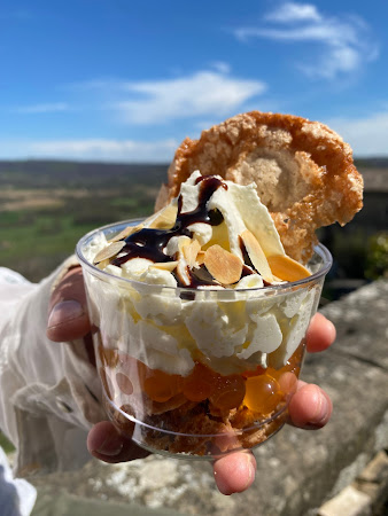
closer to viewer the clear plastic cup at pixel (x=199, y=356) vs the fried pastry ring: the clear plastic cup
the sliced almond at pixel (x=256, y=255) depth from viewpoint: 254 mm
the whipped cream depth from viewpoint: 247 mm
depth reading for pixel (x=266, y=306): 232 mm
